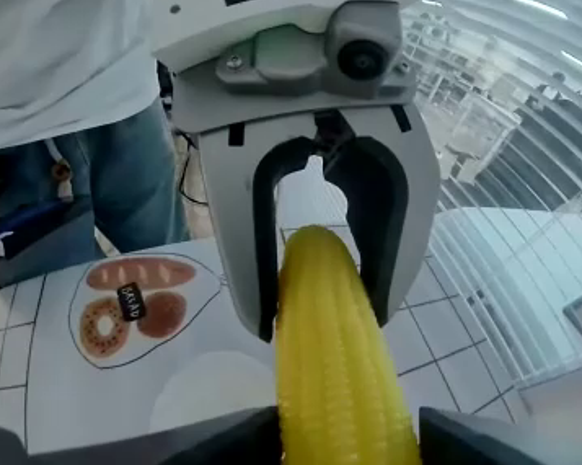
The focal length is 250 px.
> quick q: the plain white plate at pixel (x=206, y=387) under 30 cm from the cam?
Yes.
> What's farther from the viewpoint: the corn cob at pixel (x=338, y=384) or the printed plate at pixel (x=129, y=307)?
printed plate
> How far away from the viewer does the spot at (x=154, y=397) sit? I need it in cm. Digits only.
17.1
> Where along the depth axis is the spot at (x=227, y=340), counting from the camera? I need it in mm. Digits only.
211
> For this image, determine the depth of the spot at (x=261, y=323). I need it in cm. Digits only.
11.2
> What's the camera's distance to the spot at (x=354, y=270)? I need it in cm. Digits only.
11.8
